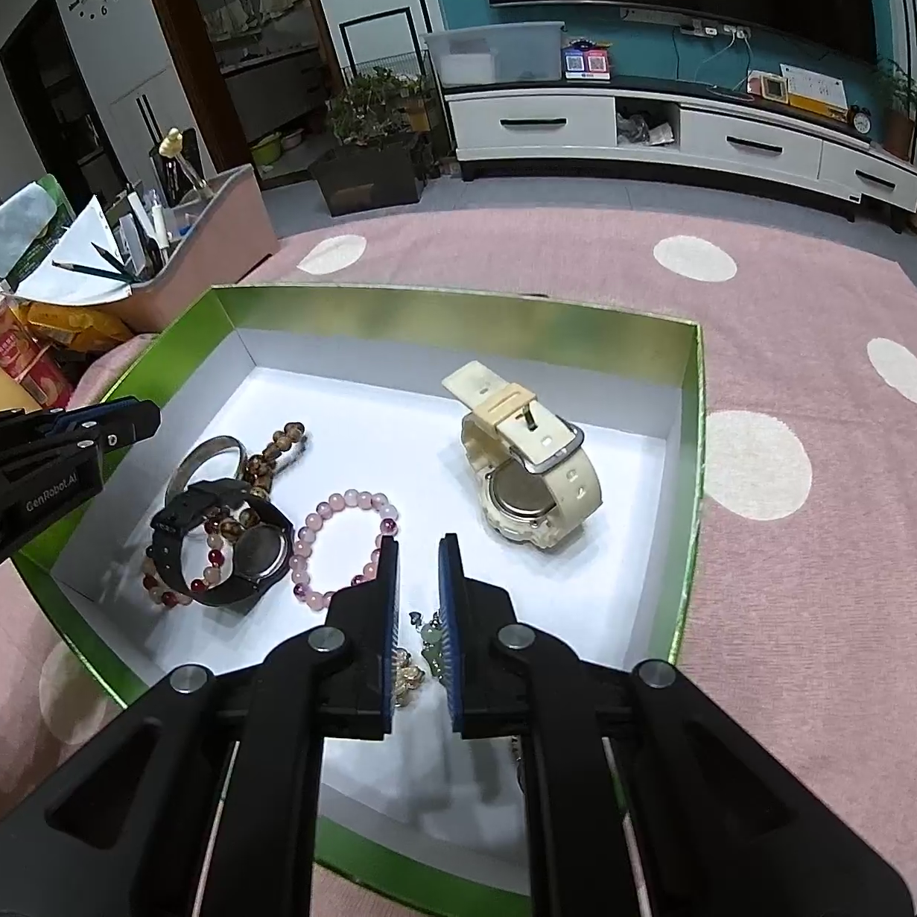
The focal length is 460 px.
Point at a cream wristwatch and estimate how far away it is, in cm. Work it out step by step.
Location: (517, 505)
Edge pixels: (504, 380), (556, 543)
Size in pixels = sqrt((556 - 504)**2 + (543 - 380)**2) = 171 px
True size ~ 6.6 cm
Depth = focal length * true size / size in pixels = 460 * 6.6 / 171 = 17.8 cm
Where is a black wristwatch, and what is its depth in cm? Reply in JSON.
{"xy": [261, 555], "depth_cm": 20.5}
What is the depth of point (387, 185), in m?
1.510
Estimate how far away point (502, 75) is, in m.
1.237
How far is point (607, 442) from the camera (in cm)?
21.1
